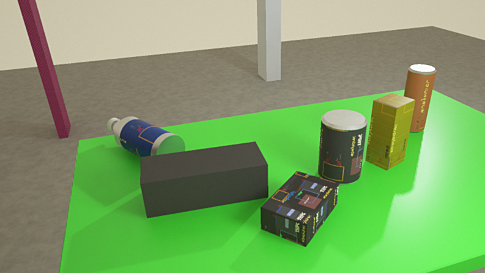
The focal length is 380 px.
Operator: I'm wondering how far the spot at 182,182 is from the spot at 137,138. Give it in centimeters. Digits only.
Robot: 18
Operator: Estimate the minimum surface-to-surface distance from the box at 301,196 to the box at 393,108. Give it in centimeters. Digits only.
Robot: 14
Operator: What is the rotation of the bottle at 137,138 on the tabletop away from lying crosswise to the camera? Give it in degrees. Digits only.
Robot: 42
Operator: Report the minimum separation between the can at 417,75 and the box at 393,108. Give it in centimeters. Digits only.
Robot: 11
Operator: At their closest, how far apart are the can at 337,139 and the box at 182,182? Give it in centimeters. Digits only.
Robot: 10
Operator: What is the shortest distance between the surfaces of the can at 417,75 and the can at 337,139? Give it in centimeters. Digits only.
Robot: 20
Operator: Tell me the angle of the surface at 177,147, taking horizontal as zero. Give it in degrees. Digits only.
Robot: 90
